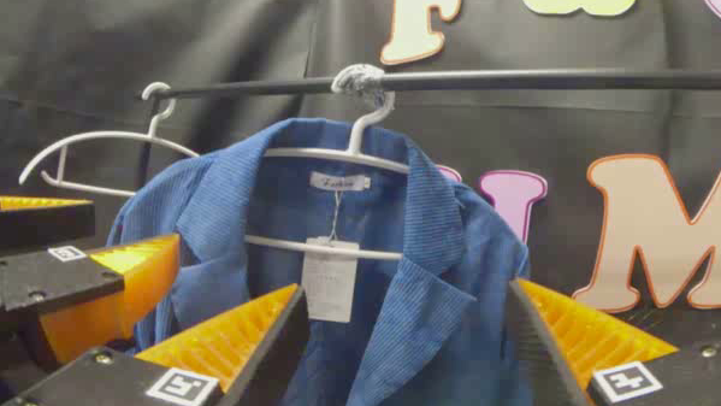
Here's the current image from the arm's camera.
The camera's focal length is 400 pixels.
- what depth is the surface at (586,53) at
A rough figure will do. Use a full sentence.
- The distance from the camera to the surface at (586,53) is 556 mm.
- Which is at less depth: the surface at (273,165) or the surface at (710,265)? Use a full sentence.
- Depth-wise, of the surface at (273,165) and the surface at (710,265), the nearer is the surface at (273,165).
- I'd like the distance from the camera to the surface at (459,293). A rough figure will do. Use a full sentence.
- The z-distance from the camera to the surface at (459,293) is 310 mm.
- please estimate depth for the surface at (574,374)
A rough figure will do. Use a full sentence.
- From where the picture was taken, the surface at (574,374) is about 79 mm away.
